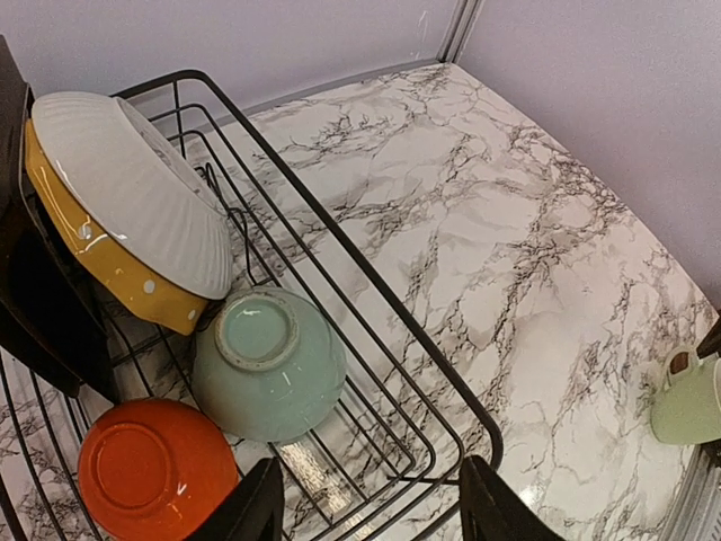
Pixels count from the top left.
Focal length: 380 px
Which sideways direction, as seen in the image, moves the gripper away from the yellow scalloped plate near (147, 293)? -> Right
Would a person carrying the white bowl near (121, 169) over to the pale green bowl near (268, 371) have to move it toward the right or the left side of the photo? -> Right
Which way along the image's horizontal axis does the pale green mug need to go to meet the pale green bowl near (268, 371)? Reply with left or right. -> Left
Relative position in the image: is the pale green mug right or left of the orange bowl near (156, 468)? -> Right
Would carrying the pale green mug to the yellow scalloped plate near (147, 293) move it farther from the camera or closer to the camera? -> Closer
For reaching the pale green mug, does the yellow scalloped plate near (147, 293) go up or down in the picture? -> Down
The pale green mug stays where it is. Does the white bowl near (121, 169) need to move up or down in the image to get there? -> Down
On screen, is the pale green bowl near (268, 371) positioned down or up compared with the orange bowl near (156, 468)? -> Up
